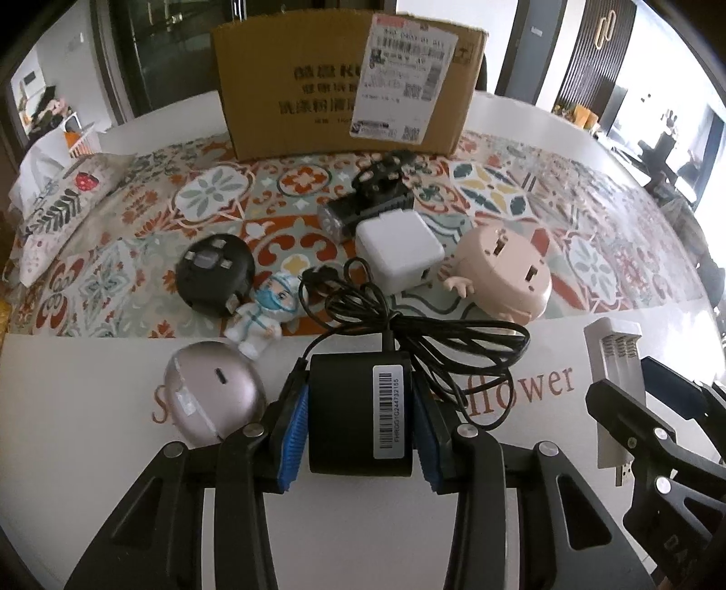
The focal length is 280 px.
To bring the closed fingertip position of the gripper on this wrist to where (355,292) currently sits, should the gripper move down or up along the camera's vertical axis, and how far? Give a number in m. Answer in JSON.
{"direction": "up", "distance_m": 0.043}

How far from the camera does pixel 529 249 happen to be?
15.8cm

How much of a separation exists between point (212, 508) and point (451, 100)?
35.4 centimetres

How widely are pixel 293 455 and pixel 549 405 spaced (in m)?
0.16

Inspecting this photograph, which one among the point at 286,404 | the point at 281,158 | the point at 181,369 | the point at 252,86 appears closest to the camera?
the point at 286,404

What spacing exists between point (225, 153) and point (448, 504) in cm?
37.2

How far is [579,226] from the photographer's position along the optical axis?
0.23 metres

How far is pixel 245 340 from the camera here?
139 mm

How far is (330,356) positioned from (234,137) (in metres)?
0.24

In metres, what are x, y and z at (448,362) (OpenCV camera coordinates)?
(0.040, 0.024, 0.120)

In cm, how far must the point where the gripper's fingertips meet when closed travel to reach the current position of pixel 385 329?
2.8

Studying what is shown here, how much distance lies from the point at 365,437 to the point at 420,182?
0.22 meters

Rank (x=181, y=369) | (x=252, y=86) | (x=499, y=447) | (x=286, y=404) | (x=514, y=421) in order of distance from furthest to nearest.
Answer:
1. (x=252, y=86)
2. (x=514, y=421)
3. (x=181, y=369)
4. (x=286, y=404)
5. (x=499, y=447)

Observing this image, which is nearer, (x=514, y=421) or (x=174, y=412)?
(x=174, y=412)

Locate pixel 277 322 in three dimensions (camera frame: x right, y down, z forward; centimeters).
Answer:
(-4.4, 0.7, 14.5)

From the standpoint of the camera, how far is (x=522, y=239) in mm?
162

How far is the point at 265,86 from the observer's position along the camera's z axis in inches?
6.81

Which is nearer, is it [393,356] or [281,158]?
[393,356]

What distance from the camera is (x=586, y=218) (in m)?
0.24

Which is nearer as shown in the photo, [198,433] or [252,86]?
[198,433]

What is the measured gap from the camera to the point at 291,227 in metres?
0.20

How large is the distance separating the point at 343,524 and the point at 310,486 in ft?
0.09

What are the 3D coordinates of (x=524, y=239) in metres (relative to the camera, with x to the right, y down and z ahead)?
(0.112, -0.047, 0.162)

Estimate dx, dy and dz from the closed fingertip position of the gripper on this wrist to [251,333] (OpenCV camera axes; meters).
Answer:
(-0.057, -0.022, 0.009)

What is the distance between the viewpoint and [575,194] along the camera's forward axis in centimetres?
26.6

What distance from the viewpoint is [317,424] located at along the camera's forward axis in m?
0.10

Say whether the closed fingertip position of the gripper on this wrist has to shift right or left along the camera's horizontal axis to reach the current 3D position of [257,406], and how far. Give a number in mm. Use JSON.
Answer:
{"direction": "left", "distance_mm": 47}
